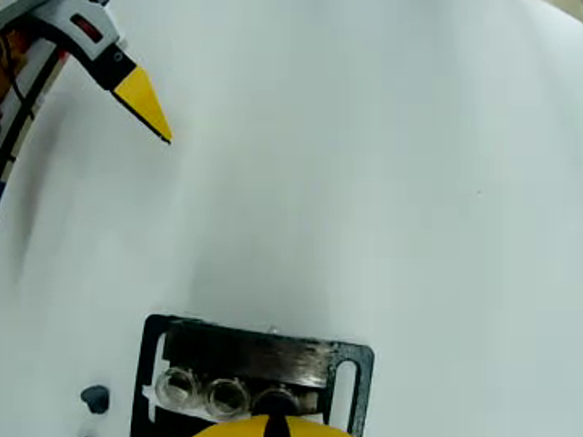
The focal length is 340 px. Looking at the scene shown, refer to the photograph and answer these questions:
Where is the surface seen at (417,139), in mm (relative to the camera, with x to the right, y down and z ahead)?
(94, -60, 239)

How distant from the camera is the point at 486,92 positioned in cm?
26.1

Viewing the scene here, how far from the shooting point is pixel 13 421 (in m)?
0.161

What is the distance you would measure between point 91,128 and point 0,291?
0.157 m

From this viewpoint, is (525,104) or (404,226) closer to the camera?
(404,226)

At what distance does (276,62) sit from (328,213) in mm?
143

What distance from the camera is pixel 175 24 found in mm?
293

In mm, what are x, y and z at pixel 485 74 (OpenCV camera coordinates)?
(185, -142, 270)

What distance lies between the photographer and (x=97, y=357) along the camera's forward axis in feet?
0.603

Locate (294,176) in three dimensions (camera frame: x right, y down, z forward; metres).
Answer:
(0.002, -0.028, 0.227)

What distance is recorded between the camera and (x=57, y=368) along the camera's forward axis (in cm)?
17.9

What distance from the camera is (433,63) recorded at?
10.66 inches

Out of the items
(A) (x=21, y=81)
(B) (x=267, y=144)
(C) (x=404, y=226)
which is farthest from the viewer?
(A) (x=21, y=81)

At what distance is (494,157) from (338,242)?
15.1cm

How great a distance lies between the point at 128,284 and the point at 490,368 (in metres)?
0.244

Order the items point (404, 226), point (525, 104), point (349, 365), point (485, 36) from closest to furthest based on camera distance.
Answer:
point (349, 365) < point (404, 226) < point (525, 104) < point (485, 36)

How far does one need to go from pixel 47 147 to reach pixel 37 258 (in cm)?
10.5

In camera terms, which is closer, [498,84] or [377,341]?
[377,341]

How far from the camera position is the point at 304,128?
0.241 metres

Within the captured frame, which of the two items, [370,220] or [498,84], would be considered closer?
[370,220]

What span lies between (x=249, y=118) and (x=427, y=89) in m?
0.149

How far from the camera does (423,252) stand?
0.209 metres

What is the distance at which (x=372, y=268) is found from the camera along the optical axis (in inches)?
8.07
